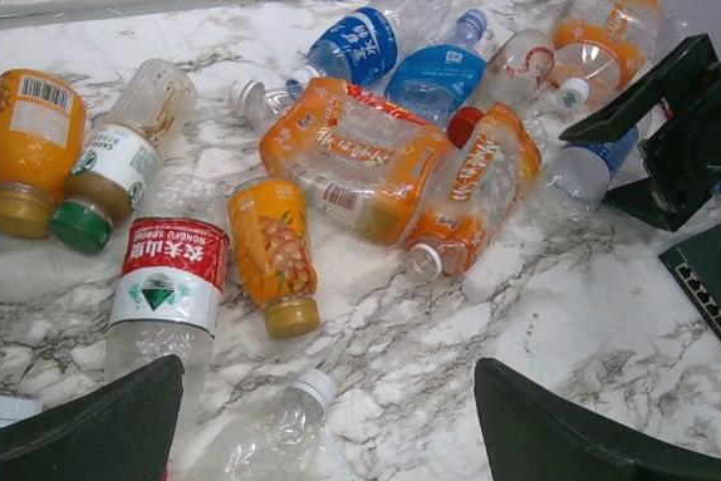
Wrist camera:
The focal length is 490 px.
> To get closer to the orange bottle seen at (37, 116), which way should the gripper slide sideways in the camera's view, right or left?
Left
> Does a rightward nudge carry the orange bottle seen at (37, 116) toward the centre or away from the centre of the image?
Toward the centre
